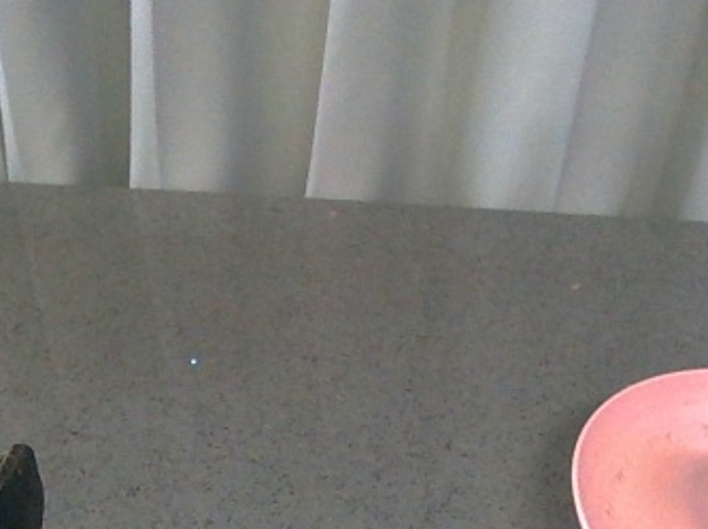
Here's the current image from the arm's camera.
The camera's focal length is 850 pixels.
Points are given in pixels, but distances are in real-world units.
From pixel (x=60, y=272) to pixel (x=470, y=232) it is 32.3 cm.
Of pixel (x=443, y=251) and pixel (x=258, y=413), the one sitting further away is pixel (x=443, y=251).
The z-distance from the camera to pixel (x=200, y=517) is 41.0 cm.
Seen from the camera, pixel (x=470, y=232) lies at a depth of 69.6 cm.
Looking through the camera, pixel (x=334, y=304) is about 59.0 cm away.
The camera is separated from pixel (x=60, y=272) by 61.7 cm.
The estimated depth of pixel (x=439, y=323) from the camera is 57.2 cm.
